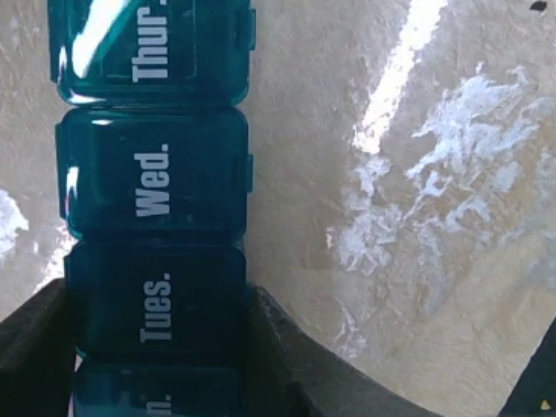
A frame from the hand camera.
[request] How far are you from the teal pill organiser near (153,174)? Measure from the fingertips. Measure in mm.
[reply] 39 mm
